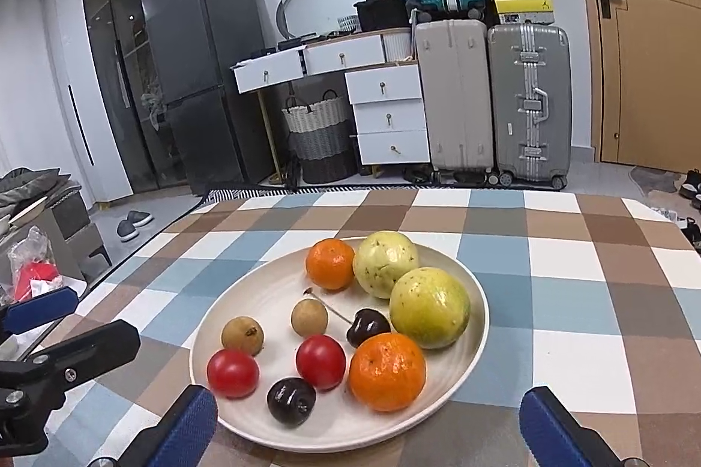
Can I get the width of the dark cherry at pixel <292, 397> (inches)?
Close to 1.1 inches.
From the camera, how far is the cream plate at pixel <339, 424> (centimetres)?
Approximately 21.2 centimetres.
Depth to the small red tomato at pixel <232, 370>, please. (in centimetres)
I'd say 22.5 centimetres.
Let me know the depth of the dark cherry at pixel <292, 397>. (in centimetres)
Somewhere near 20.7 centimetres.
